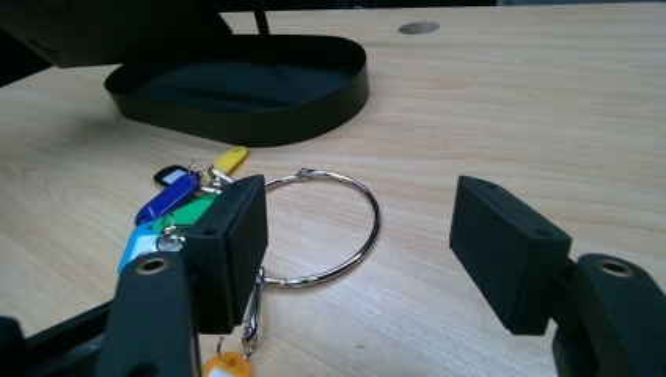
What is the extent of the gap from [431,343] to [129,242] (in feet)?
0.538

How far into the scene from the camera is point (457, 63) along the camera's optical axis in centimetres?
32.3

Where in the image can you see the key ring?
(346,228)

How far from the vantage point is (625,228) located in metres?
0.161

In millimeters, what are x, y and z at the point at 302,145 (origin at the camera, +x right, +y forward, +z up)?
(-22, 256, 32)

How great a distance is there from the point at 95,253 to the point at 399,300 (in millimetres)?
178

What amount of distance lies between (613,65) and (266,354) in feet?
1.111

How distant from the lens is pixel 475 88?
0.283 meters

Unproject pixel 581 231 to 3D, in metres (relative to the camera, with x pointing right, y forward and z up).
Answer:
(0.120, 0.163, -0.021)

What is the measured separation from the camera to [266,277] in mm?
168

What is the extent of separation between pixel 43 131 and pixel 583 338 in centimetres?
45.3

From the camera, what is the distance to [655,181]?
18.0 cm

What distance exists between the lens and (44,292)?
0.602 feet

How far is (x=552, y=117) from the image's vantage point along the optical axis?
0.775 feet

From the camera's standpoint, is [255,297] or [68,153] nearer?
[255,297]

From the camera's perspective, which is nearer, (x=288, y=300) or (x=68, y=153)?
(x=288, y=300)

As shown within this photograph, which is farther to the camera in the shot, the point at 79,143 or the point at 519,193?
the point at 79,143

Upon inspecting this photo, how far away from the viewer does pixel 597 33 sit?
1.080 ft
